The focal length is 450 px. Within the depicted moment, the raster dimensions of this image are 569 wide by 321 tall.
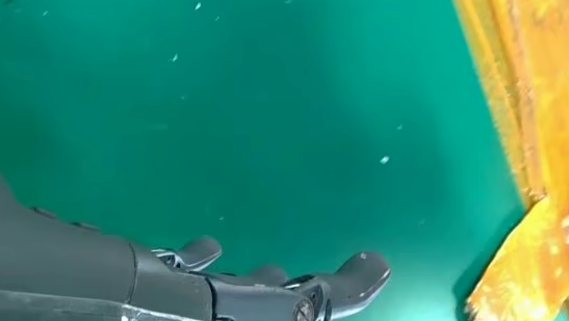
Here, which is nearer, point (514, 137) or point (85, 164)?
point (85, 164)

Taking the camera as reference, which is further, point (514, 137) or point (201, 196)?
point (514, 137)

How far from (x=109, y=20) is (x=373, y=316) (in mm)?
237

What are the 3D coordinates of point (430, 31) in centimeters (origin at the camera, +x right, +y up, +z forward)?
(9.1, 8.1, 28.2)

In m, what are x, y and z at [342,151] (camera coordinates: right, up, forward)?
(0.033, 0.005, 0.259)

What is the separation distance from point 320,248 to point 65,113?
0.155 m

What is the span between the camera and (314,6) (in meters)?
0.234

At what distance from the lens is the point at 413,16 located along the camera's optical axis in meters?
0.273

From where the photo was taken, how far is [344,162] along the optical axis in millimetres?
261

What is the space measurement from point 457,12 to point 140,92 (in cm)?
21.2

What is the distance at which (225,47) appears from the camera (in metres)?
0.210

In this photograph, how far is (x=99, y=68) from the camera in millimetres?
182

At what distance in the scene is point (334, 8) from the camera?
0.790 feet

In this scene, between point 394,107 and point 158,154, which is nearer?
point 158,154

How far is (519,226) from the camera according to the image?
36.9cm

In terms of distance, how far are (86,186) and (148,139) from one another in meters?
0.032

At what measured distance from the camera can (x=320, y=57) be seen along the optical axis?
241 millimetres

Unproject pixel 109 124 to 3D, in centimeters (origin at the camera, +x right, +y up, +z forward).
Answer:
(-7.4, 1.5, 18.8)

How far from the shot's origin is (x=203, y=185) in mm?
216

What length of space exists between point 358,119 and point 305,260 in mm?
87

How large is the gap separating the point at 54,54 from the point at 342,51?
0.145 metres
